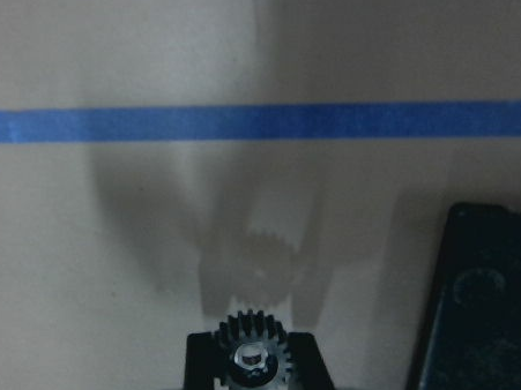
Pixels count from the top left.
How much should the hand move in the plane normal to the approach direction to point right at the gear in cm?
right: 0.0 / up: 1.2

